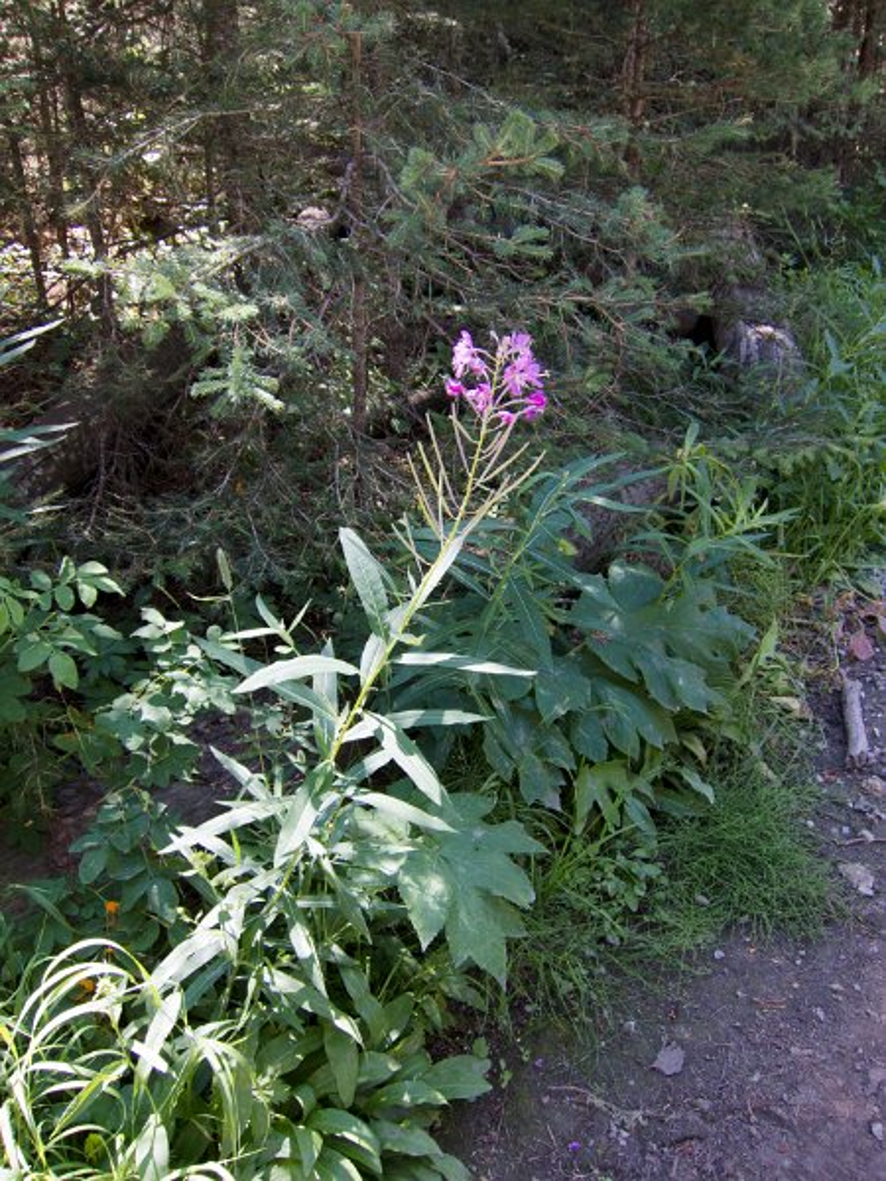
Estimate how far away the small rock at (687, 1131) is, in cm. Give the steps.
Opposite edges: (663, 1137), (706, 1125)
Actual span ≈ 10.4 cm
Span in the image = √((706 - 663)² + (1137 - 1125)²) = 45 px
Focal length ≈ 1040 px
Depth = focal length · actual span / span in the image = 1040 · 10.4 / 45 = 240.4 cm
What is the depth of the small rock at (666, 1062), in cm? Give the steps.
Opposite edges: (678, 1045), (661, 1075)
Actual span ≈ 8.1 cm
Span in the image = √((678 - 661)² + (1075 - 1045)²) = 34 px
Depth = focal length · actual span / span in the image = 1040 · 8.1 / 34 = 247.8 cm
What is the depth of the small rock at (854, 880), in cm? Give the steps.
Opposite edges: (842, 863), (872, 897)
Actual span ≈ 13.0 cm
Span in the image = √((872 - 842)² + (897 - 863)²) = 45 px
Depth = focal length · actual span / span in the image = 1040 · 13.0 / 45 = 300.4 cm
